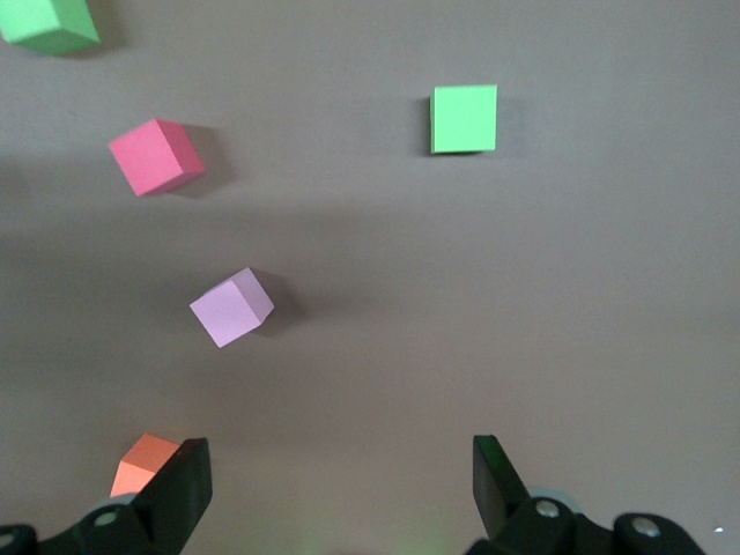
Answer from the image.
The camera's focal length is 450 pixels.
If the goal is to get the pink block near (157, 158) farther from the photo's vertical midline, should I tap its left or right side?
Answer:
right
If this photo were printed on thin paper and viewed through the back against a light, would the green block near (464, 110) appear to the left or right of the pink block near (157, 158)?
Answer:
left
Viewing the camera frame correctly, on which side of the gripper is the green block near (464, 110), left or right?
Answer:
right
